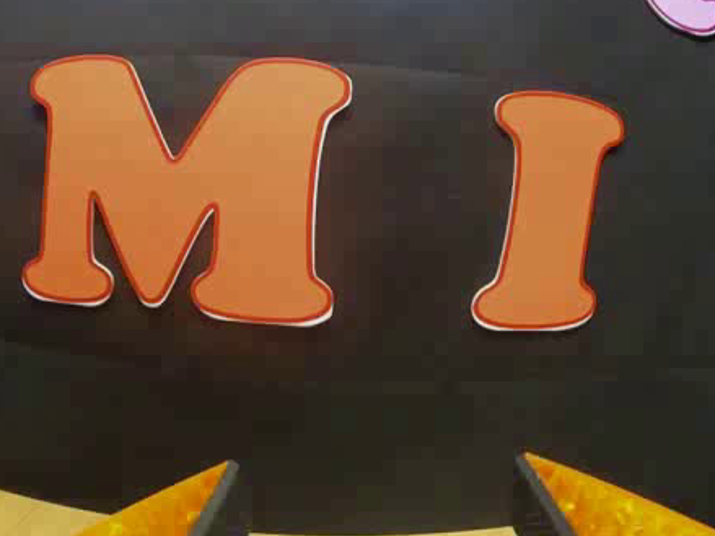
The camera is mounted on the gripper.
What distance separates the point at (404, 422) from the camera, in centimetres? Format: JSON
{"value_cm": 59.3}
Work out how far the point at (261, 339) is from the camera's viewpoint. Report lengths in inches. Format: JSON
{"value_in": 21.8}
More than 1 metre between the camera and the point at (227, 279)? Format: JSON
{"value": false}
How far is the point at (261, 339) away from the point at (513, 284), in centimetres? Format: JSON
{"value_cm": 28.6}
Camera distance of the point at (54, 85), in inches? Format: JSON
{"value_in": 18.7}
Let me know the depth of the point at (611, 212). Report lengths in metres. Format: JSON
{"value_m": 0.564}
